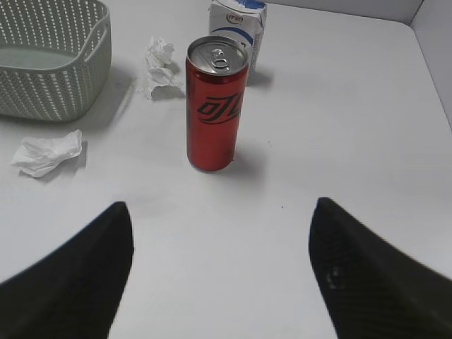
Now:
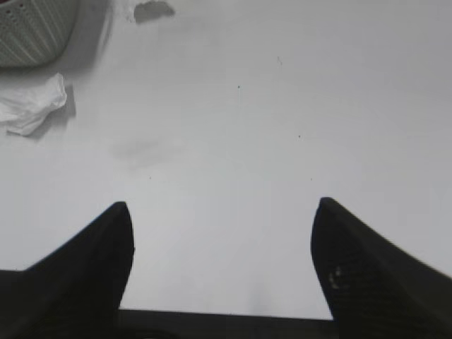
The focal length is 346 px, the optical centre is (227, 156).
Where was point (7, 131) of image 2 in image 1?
[20, 172]
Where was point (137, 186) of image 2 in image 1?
hidden
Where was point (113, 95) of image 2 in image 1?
[121, 154]
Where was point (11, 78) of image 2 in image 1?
[35, 129]
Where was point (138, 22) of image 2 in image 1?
[153, 99]
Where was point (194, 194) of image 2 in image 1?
[180, 248]
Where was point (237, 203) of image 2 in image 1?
[219, 260]
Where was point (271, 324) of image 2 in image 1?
out of view
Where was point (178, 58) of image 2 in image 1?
[183, 131]
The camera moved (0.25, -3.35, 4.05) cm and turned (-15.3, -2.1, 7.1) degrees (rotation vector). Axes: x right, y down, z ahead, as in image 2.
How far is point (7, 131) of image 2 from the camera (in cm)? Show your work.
Match in image 1: (20, 172)
Lens distortion: small
With the camera's turn undone = (20, 172) rotated by (15.3, 2.1, -7.1) degrees = (32, 104)
Disparity in y = 104 - 131 = -27 px
Pixels from centre = 104 - 156 = -52 px
Depth = (focal length * move down - pixels from centre * move ahead) / disparity = (346 * (-3.35) - (-52) * 4.05) / (-27) = (-1159.1 - (-210.6)) / (-27) = -948.5 / (-27) = 35.1 cm
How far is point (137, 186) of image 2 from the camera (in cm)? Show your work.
Match in image 1: hidden, so can't triangulate
Estimated depth ≈ 31.8 cm
